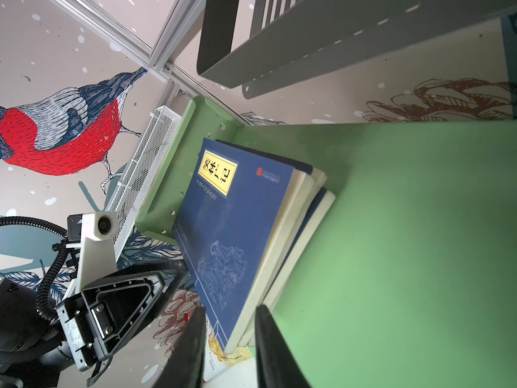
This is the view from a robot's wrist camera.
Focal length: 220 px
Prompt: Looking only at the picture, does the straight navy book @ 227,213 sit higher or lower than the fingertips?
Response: higher

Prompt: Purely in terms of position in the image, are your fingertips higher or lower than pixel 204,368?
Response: higher

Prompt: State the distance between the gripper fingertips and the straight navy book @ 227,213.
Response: around 10.4cm

